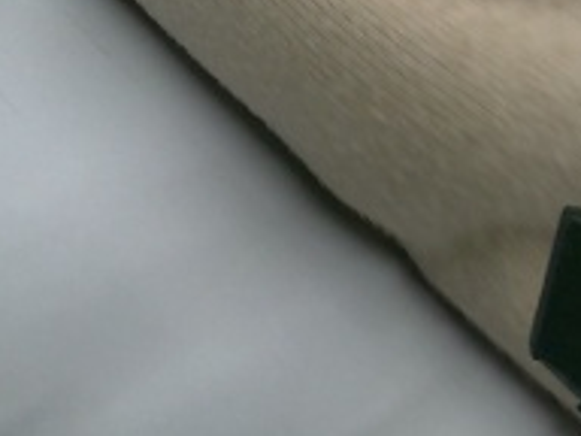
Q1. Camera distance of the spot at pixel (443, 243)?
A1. 5.2 inches

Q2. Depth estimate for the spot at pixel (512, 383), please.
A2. 5.3 inches

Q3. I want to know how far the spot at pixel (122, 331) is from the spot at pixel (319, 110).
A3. 2.4 inches

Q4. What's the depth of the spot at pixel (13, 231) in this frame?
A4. 4.9 inches

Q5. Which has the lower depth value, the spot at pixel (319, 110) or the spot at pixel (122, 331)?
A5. the spot at pixel (122, 331)

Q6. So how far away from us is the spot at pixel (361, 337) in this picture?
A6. 5.2 inches

